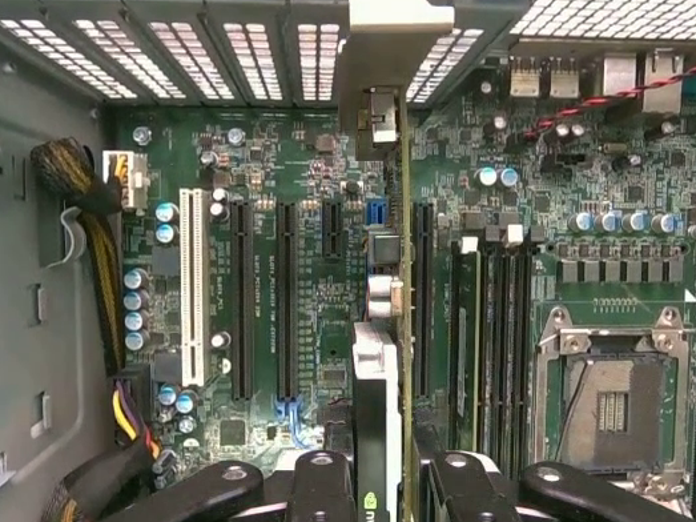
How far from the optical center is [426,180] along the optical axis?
24.4cm

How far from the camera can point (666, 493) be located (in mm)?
253

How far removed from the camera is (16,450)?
0.549 feet

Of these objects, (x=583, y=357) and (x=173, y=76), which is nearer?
(x=173, y=76)

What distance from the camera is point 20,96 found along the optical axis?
0.555ft

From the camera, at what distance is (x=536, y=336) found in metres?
0.250

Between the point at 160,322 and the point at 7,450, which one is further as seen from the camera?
the point at 160,322

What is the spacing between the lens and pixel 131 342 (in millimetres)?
231

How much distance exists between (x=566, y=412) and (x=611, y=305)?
0.183ft

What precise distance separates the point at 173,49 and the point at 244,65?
0.025 meters

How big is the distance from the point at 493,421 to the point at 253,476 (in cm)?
17.6

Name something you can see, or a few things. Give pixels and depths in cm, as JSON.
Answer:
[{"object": "gpu", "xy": [378, 384], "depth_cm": 13.0}, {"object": "motherboard", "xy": [308, 163], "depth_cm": 24.0}]

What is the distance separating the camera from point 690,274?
25.3 cm

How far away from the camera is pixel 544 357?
0.250m

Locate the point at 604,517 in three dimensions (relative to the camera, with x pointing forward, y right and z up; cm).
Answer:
(8.7, 4.3, -4.3)

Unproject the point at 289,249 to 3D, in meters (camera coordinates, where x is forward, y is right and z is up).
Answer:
(0.238, -0.027, 0.005)

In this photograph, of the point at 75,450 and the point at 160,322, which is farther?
the point at 160,322

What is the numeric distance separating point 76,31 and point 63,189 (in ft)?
0.163
